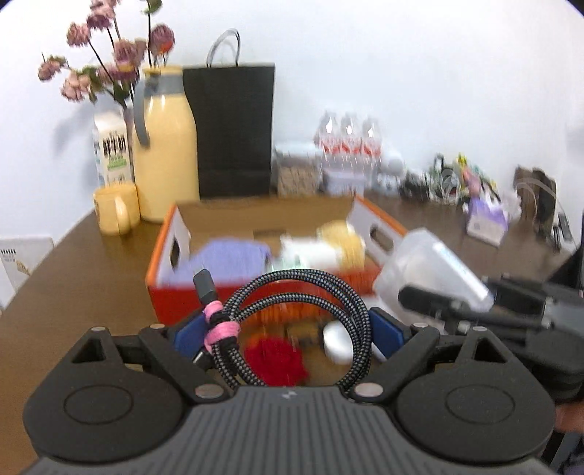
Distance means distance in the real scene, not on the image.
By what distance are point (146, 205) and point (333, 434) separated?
0.555 metres

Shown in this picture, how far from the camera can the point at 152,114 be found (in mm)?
418

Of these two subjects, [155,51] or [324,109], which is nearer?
[155,51]

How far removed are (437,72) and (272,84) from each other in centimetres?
56.3

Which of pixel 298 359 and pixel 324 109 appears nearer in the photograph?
pixel 298 359

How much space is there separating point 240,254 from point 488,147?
1.023 meters

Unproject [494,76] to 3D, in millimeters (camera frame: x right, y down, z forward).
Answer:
(771, -633, 658)

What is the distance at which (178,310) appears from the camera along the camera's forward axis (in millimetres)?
245

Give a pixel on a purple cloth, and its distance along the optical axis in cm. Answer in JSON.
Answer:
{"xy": [230, 256], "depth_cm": 34.5}

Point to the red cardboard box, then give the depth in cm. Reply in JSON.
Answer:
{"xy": [164, 296], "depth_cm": 23.3}

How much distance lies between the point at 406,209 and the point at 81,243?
761 mm

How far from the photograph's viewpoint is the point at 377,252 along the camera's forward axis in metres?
0.419

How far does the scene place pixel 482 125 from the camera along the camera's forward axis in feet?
2.477

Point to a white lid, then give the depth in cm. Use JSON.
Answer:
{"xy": [338, 342], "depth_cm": 25.8}

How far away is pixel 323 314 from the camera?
298 mm

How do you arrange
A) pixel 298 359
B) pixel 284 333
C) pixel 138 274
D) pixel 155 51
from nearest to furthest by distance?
1. pixel 298 359
2. pixel 284 333
3. pixel 138 274
4. pixel 155 51

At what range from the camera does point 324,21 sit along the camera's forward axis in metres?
0.558

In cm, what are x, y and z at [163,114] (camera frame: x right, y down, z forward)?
(-23.6, -24.3, 42.8)

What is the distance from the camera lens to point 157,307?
23.8 cm

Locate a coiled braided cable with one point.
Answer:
(299, 289)

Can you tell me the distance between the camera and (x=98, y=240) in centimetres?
43.1
